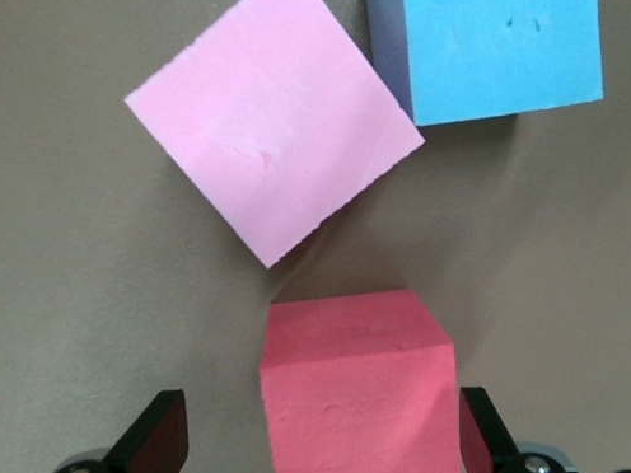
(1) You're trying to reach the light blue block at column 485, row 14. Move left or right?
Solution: Right, that's it.
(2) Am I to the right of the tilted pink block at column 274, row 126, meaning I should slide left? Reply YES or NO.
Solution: YES.
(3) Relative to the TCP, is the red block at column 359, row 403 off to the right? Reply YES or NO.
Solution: YES.
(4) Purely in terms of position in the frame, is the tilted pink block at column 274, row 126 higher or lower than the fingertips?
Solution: The tilted pink block at column 274, row 126 is higher in the frame.
